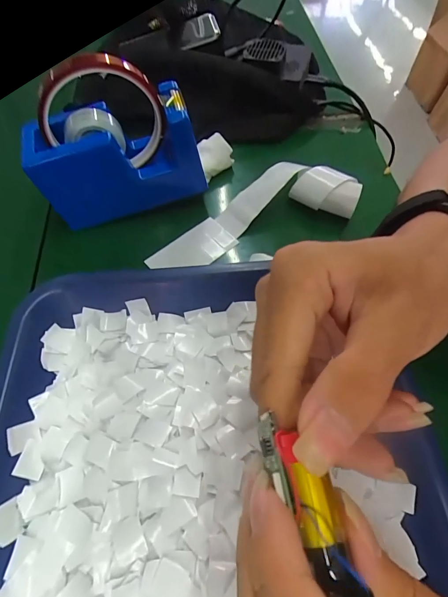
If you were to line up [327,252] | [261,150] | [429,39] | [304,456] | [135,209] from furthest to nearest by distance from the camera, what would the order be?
[429,39] → [261,150] → [135,209] → [327,252] → [304,456]

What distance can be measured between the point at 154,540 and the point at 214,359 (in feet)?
0.346

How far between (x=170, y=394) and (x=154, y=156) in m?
0.195

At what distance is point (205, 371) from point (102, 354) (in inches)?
2.91

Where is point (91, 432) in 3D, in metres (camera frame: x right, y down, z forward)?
(-0.082, 0.083, 0.203)

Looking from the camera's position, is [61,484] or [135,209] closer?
[61,484]

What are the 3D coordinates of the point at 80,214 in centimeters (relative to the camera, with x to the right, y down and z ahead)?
(-12.5, -7.3, 28.7)

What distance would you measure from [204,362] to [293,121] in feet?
0.959

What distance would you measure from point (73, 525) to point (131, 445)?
47mm

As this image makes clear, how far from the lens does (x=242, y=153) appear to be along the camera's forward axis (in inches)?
14.98

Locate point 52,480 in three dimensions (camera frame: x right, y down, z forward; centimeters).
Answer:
(-9.8, 10.4, 18.9)

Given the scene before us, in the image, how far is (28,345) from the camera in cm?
21.8

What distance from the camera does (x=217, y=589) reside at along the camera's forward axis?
157 millimetres

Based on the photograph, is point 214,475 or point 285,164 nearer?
point 214,475

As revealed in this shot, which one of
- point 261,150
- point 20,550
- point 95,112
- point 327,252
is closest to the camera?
point 327,252

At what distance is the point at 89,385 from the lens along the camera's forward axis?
0.218 metres

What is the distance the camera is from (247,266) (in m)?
0.241

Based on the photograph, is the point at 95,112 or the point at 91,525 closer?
the point at 91,525

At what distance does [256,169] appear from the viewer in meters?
0.411

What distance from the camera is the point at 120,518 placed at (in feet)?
0.582

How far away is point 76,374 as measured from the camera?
0.221 m

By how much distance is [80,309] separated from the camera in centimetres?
24.4

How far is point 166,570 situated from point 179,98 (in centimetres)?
29.6
